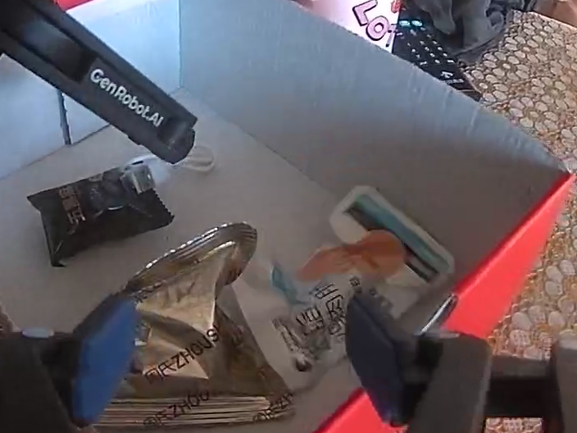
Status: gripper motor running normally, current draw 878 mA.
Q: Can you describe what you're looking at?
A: I'm looking into an open box with a pale interior that holds several packets, including a shiny foil one near my gripper fingers, with a patterned surface outside the box.
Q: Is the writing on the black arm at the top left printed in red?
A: No, the writing on the black arm is white.
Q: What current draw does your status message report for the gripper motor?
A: The status message reports a current draw of 878 mA.
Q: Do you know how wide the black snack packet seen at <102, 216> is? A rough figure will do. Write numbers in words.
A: Thirty-eight millimetres
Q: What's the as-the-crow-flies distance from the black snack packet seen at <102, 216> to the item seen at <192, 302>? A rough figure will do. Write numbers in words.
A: Ninety millimetres
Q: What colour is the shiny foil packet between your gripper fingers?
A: Gold
